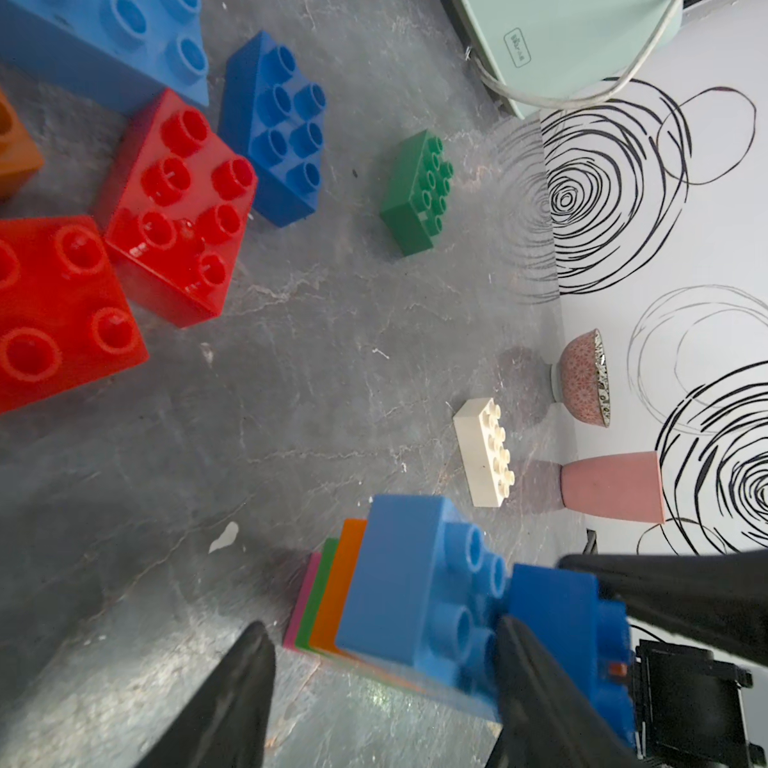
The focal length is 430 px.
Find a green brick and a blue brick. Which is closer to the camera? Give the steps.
Green brick: pixel (416, 198), depth ≈ 22.9 cm
Blue brick: pixel (272, 118), depth ≈ 14.6 cm
Compare the depths: 14.6 < 22.9
Closer to the camera: blue brick
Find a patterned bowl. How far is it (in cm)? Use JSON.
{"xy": [579, 374], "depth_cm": 51.3}
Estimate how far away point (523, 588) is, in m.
0.104
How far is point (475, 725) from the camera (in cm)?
26.7
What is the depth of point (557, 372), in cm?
54.5
